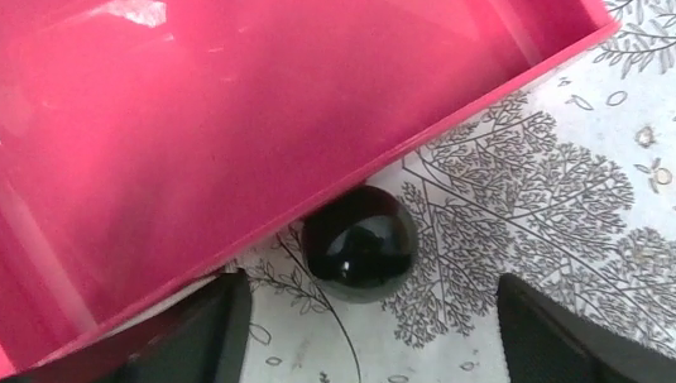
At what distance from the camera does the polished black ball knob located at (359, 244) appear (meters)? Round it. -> 0.13 meters
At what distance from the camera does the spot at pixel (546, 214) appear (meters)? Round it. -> 0.17 meters
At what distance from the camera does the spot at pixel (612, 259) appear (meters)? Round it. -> 0.17 meters
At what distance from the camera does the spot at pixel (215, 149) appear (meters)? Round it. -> 0.16 meters
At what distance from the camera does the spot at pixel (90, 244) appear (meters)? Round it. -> 0.16 meters
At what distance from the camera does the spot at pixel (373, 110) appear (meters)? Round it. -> 0.16 meters
